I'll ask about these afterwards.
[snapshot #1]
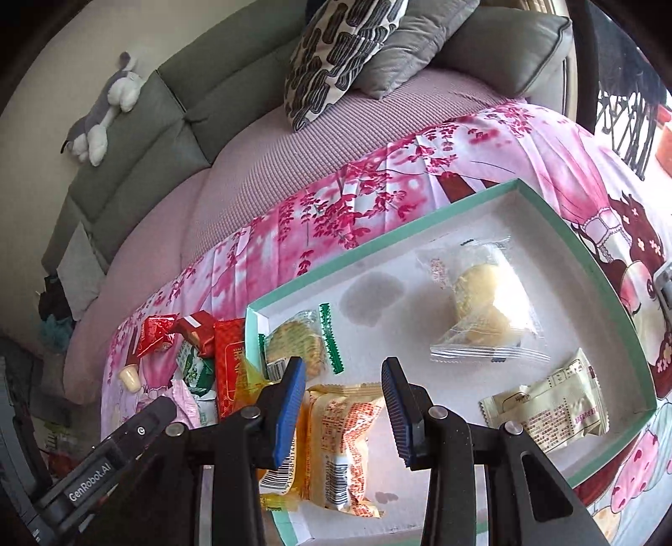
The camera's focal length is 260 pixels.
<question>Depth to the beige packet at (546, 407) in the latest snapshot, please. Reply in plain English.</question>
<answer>In camera coordinates, the beige packet at (546, 407) in the latest snapshot has a depth of 11.0 centimeters.</answer>
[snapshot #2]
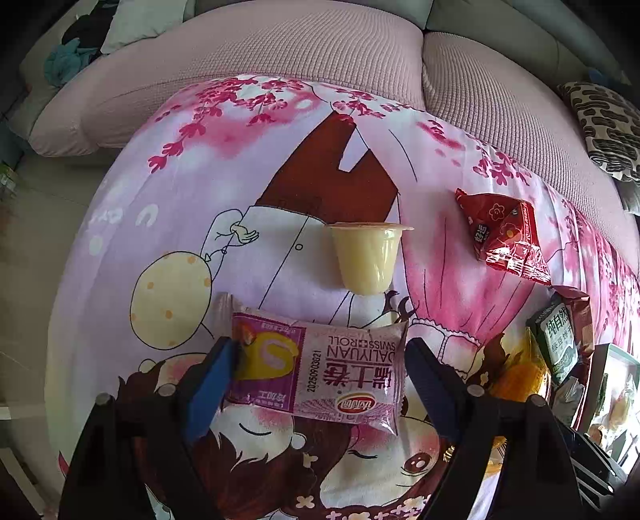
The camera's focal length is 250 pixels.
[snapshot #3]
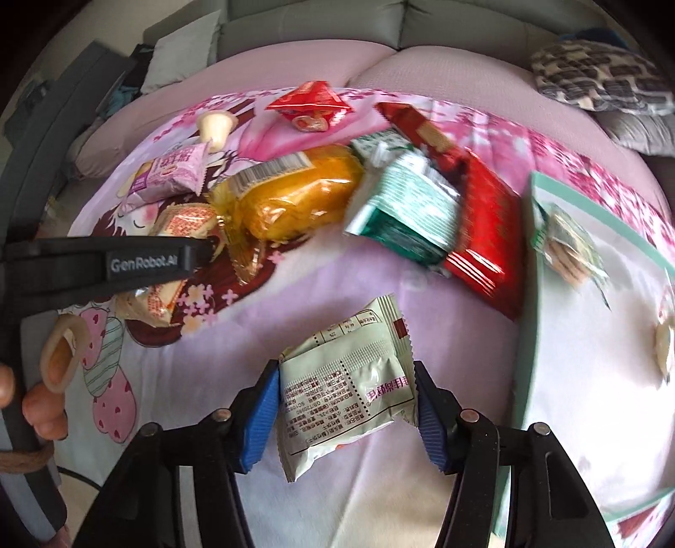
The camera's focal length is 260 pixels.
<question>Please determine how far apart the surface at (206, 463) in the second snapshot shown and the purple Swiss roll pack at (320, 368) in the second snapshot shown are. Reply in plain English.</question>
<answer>The distance separating the surface at (206, 463) in the second snapshot shown and the purple Swiss roll pack at (320, 368) in the second snapshot shown is roughly 11.0 centimeters.</answer>
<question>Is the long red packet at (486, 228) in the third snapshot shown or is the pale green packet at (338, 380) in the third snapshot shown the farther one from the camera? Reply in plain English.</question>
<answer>Of the long red packet at (486, 228) in the third snapshot shown and the pale green packet at (338, 380) in the third snapshot shown, the one with the larger depth is the long red packet.</answer>
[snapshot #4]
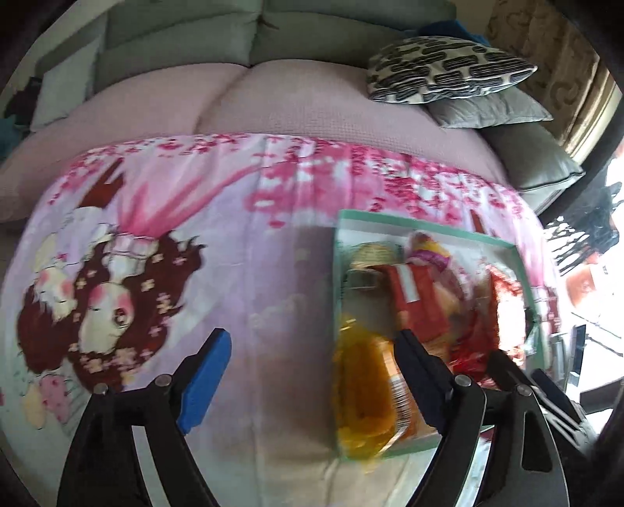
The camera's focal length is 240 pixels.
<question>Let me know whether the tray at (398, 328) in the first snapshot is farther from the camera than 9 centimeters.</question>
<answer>Yes.</answer>
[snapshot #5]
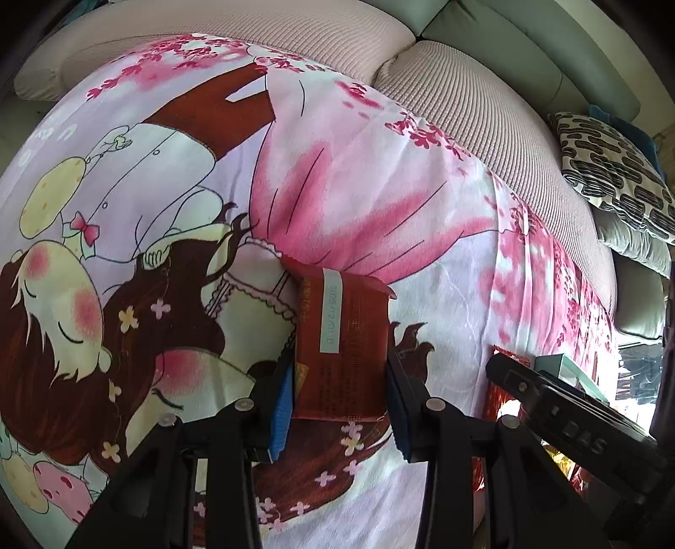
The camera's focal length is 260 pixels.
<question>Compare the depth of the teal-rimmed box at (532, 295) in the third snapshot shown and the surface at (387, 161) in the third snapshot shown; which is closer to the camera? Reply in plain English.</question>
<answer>Of the two, the teal-rimmed box at (532, 295) in the third snapshot shown and the surface at (387, 161) in the third snapshot shown, the one nearest the camera is the teal-rimmed box at (532, 295) in the third snapshot shown.</answer>
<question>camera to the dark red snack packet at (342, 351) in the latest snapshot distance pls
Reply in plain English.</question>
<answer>From the lens, the dark red snack packet at (342, 351) in the latest snapshot is about 10.8 centimeters away.</answer>
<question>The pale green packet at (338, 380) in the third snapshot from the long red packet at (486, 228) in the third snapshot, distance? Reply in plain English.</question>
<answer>The direct distance between the pale green packet at (338, 380) in the third snapshot and the long red packet at (486, 228) in the third snapshot works out to 11.2 centimeters.</answer>
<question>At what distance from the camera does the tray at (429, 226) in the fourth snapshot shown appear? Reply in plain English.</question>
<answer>From the look of it, the tray at (429, 226) in the fourth snapshot shown is 25.2 centimeters from the camera.</answer>
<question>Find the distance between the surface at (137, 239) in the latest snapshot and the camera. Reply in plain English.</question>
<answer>Along the camera's viewing axis, the surface at (137, 239) in the latest snapshot is 10.3 centimeters out.</answer>
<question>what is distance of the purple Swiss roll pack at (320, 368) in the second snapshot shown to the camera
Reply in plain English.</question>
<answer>The scene depth at the purple Swiss roll pack at (320, 368) in the second snapshot shown is 10.1 centimeters.</answer>
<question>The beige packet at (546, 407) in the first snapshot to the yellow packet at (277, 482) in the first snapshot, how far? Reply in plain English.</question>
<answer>Measured in 3D, the distance from the beige packet at (546, 407) in the first snapshot to the yellow packet at (277, 482) in the first snapshot is 17.2 centimeters.</answer>
